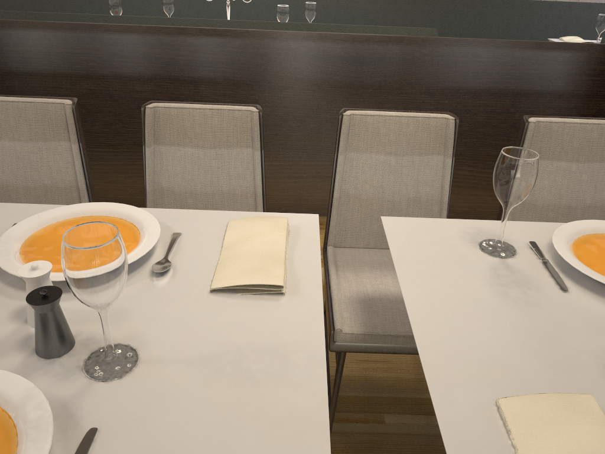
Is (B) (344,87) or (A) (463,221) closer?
(A) (463,221)

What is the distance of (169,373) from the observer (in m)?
0.80

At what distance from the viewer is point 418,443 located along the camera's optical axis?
1.60 metres

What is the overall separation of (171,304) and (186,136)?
2.51 ft

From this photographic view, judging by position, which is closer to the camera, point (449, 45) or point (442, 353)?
point (442, 353)

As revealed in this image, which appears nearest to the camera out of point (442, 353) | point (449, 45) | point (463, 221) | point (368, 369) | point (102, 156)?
point (442, 353)

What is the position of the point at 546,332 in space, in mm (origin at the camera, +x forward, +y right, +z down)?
(921, 430, 224)

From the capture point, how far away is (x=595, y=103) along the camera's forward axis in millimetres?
2628

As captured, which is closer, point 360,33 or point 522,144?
point 522,144

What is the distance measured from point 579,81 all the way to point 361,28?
3.62 ft

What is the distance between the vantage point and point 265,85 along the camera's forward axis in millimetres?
2593

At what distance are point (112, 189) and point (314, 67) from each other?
4.18ft

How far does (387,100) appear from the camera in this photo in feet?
8.62

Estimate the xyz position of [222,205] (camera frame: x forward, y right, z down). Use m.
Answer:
(1.68, -0.26, 0.00)

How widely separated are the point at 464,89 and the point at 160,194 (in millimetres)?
1650

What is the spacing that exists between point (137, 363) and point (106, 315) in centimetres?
10

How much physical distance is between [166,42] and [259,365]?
2.05 metres

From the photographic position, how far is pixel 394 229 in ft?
4.06

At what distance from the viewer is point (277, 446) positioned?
691 millimetres

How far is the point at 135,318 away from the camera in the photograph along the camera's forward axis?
91cm

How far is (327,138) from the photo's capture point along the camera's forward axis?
2715 millimetres

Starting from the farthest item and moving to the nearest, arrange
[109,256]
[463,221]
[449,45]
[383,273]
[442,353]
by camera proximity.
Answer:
[449,45], [383,273], [463,221], [442,353], [109,256]

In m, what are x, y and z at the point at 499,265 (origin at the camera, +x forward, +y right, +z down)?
(1.11, 0.42, 0.13)
